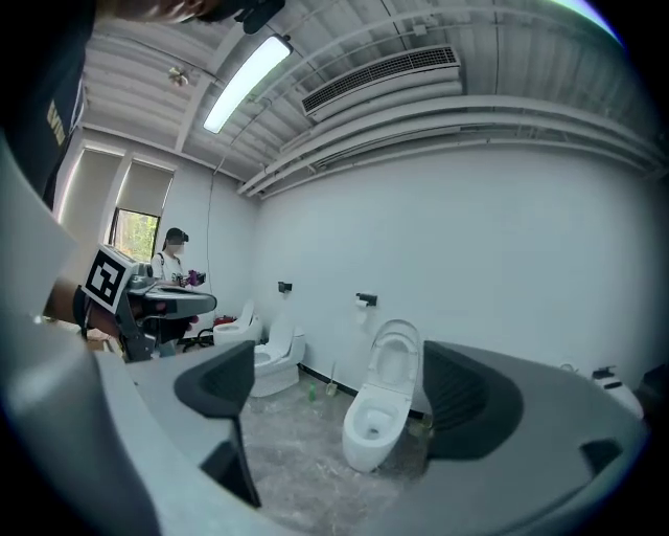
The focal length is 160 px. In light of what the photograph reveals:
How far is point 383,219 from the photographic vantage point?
137.5cm

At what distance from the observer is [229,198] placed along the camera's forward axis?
2.220 m

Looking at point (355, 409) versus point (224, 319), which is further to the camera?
point (224, 319)

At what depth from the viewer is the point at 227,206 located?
7.240ft

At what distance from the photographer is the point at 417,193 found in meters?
1.218

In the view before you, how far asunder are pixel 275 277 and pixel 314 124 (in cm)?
199.9

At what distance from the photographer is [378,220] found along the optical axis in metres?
1.397

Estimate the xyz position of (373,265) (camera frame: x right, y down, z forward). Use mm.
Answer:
(347, 12, 1380)

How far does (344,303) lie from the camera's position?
1.505m

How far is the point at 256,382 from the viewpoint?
1148 millimetres

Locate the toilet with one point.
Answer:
[374,427]

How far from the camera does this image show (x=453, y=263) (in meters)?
1.024

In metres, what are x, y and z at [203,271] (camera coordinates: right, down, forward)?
(-1.948, 0.114, 1.934)

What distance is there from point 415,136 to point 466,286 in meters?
1.376

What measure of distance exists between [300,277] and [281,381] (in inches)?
45.72

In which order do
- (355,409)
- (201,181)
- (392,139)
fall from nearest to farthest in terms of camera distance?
(355,409) → (392,139) → (201,181)

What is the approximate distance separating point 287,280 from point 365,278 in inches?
41.89

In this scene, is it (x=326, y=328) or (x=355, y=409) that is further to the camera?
(x=326, y=328)
